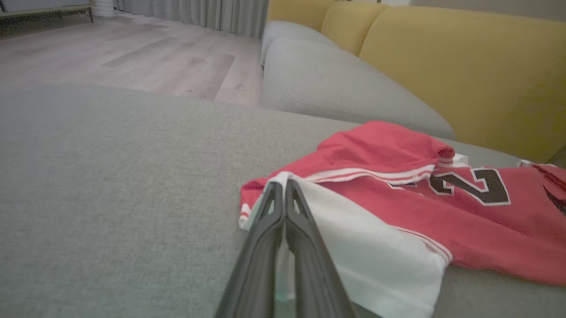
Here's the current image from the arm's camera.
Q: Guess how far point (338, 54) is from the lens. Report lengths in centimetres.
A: 108.9 centimetres
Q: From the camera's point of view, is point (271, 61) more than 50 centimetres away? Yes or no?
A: yes
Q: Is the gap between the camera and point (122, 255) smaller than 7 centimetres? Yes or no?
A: no
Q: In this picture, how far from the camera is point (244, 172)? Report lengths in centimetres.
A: 20.9 centimetres
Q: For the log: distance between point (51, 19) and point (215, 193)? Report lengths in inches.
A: 119.1 inches
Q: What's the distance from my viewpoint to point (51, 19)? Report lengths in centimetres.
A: 183.2 centimetres
